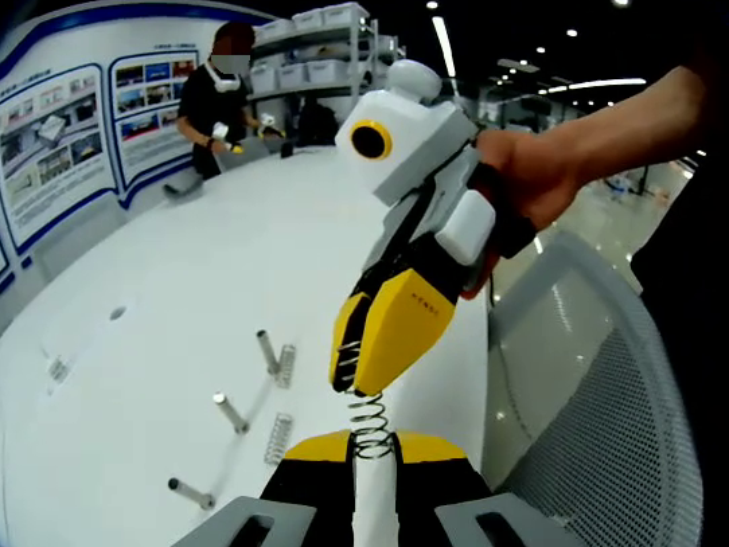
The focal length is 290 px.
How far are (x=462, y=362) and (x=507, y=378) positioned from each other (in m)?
0.065

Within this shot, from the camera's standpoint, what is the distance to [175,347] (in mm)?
320

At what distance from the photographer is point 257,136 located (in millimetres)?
1525

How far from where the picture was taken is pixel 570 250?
0.265 meters

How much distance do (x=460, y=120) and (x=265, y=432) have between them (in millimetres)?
304

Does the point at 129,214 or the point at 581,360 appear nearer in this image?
the point at 581,360

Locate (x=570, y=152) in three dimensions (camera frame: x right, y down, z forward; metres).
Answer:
(0.147, -0.091, 0.153)

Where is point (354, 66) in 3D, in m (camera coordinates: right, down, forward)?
(-0.080, -1.608, 1.783)

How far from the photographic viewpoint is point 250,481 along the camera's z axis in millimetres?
188

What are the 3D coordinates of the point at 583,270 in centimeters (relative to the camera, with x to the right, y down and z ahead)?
(23.5, -0.9, 24.3)

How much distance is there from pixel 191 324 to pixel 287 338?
0.158 metres

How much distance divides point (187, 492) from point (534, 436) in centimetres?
31.8

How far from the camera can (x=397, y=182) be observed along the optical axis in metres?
0.174

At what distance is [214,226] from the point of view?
26.11 inches

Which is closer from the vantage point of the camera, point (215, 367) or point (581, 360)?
point (581, 360)

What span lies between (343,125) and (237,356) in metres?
0.283

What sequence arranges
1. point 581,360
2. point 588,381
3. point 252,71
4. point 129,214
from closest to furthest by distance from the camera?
1. point 588,381
2. point 581,360
3. point 129,214
4. point 252,71

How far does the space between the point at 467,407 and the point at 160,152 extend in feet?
8.670

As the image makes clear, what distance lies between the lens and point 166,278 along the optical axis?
18.26 inches

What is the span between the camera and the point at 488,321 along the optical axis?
0.374 metres

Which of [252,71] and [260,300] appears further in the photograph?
[252,71]

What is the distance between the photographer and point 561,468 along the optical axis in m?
0.160

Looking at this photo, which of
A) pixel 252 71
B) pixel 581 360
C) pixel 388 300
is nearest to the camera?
pixel 388 300
